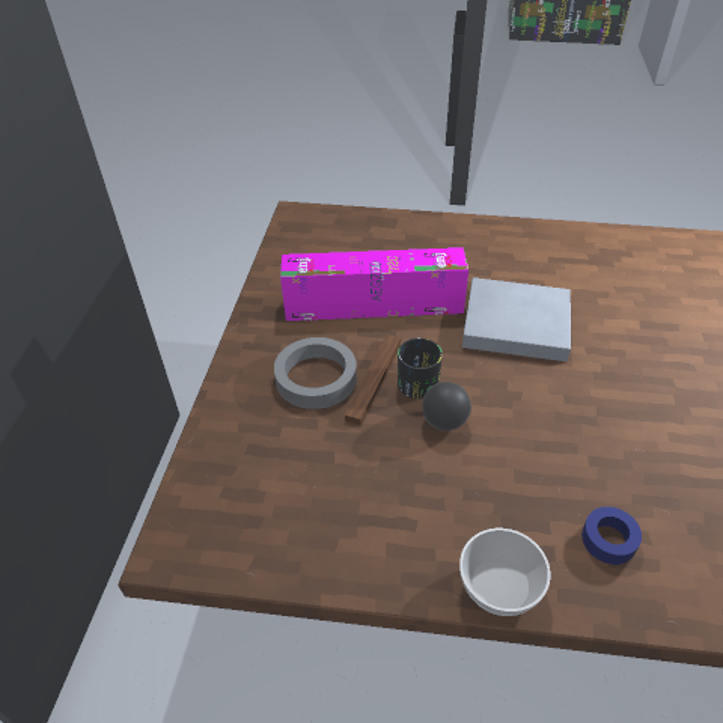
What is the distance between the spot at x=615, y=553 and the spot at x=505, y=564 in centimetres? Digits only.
10.7
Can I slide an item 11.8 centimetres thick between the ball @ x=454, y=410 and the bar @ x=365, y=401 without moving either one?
No.
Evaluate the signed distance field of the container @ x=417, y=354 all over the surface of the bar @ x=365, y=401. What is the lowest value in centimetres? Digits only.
1.7
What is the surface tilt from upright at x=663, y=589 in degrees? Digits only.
90
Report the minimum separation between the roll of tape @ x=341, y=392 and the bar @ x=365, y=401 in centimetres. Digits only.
0.9
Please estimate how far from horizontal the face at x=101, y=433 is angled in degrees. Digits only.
90
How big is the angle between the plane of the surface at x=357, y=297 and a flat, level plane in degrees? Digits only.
90
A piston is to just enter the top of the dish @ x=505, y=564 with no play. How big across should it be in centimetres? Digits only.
7.9
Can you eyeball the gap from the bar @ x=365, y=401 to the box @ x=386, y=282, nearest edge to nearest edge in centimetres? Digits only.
4.7
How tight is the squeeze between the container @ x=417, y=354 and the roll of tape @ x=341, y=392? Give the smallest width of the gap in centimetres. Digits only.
5.1
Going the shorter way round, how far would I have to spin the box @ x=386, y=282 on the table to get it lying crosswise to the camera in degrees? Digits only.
3
